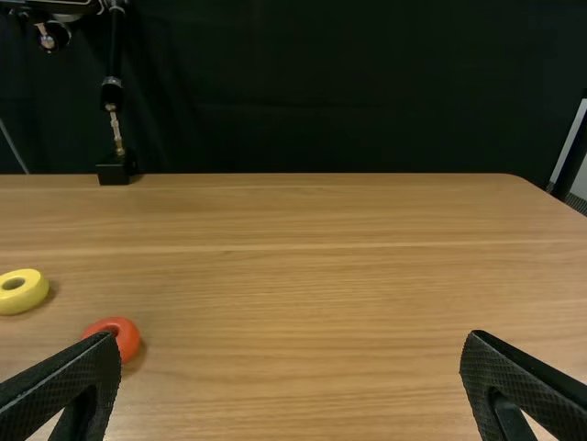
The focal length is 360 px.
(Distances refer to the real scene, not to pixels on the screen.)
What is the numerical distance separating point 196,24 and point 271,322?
53.5 cm

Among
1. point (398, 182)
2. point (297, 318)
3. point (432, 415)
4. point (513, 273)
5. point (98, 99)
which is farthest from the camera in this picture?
point (98, 99)

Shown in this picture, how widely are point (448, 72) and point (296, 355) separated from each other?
2.000ft

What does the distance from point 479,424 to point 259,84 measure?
2.148 ft

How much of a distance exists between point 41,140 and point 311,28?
0.548 meters

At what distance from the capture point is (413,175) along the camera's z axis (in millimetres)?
633

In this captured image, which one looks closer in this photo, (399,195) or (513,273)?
(513,273)

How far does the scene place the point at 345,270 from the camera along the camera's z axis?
38.8 centimetres

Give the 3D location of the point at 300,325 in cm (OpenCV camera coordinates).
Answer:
(1.1, 9.2, 31.7)

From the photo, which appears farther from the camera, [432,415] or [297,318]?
[297,318]

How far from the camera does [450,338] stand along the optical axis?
0.307 m

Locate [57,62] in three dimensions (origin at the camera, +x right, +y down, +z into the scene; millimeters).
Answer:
(-400, -277, 612)

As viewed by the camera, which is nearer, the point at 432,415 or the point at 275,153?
the point at 432,415

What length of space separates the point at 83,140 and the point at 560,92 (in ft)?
3.042

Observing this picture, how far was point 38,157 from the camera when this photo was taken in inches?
27.34

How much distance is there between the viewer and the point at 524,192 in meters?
0.581

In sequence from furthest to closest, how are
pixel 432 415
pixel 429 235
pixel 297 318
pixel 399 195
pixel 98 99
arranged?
pixel 98 99 > pixel 399 195 > pixel 429 235 > pixel 297 318 > pixel 432 415

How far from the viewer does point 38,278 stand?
1.086ft

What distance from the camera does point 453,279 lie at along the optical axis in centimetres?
37.8

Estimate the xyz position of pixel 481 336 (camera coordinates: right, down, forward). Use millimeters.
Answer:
(47, 28, 85)

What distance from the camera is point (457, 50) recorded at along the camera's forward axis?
2.099 feet

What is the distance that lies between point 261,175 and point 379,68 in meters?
0.294

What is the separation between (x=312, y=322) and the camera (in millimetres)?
319
